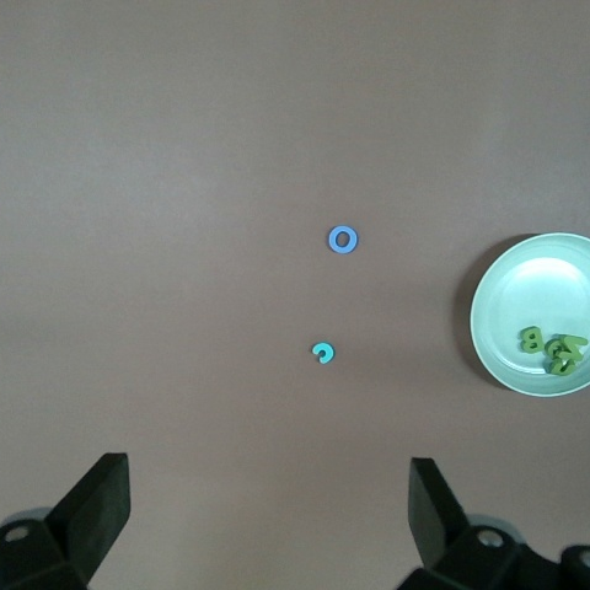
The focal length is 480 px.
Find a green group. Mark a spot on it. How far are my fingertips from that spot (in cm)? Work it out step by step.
Where the fingertips would meet: at (270, 480), depth ≈ 16.4 cm
Green group: at (562, 349), depth ≈ 58.2 cm
Forward = object depth - fingertip depth = 58.2 - 16.4 = 41.8 cm
Right of the fingertips ≈ 33.3 cm
Down from the fingertips ≈ -0.2 cm
Distance = √(forward² + right² + down²) = √(41.8² + 33.3² + (-0.2)²) = 53.4 cm
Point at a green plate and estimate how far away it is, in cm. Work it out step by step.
Location: (559, 283)
Edges: (552, 234), (552, 395)
Span in pixels = 395 - 234 = 161 px
Actual span ≈ 19.7 cm
Depth = focal length × actual span / span in pixels = 480 × 19.7 / 161 = 58.7 cm
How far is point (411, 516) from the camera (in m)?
0.15
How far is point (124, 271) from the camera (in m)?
0.57
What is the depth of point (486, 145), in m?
0.56
